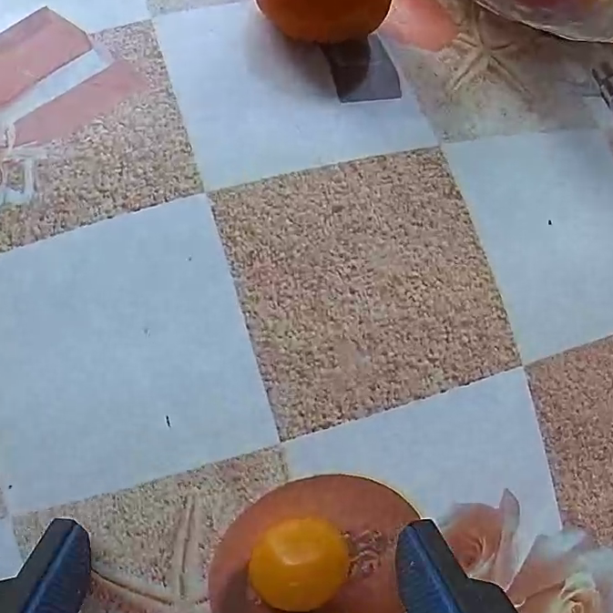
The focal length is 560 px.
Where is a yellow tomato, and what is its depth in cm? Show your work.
Position in the image: (299, 564)
Edge pixels: (248, 564), (351, 564)
Size in the image = 351 − 248 = 103 px
Actual size ≈ 2.1 cm
Distance from the camera = focal length × actual size / size in the image = 560 × 2.1 / 103 = 11.4 cm
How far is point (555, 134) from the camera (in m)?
0.141
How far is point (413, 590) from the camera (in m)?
0.105
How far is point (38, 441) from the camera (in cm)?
12.4
